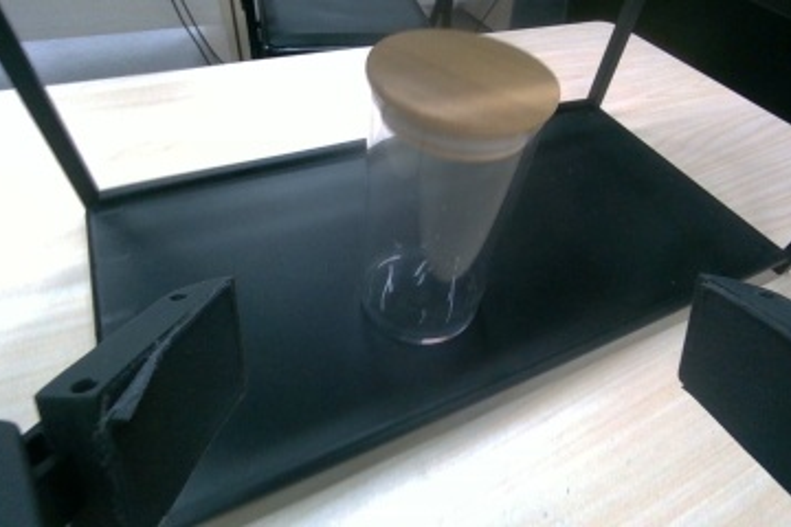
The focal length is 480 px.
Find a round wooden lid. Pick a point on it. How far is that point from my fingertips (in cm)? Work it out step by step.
Where the fingertips would meet: at (456, 295), depth ~ 11.4 cm
Round wooden lid: at (458, 84), depth ~ 15.8 cm
Forward = object depth - fingertip depth = 15.8 - 11.4 = 4.4 cm
Right of the fingertips ~ 0.5 cm
Down from the fingertips ~ -6.7 cm
Distance = sqrt(forward**2 + right**2 + down**2) = sqrt(4.4**2 + 0.5**2 + (-6.7)**2) = 8.0 cm
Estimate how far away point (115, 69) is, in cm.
154.2
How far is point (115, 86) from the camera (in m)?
0.38
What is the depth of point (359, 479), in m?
0.20
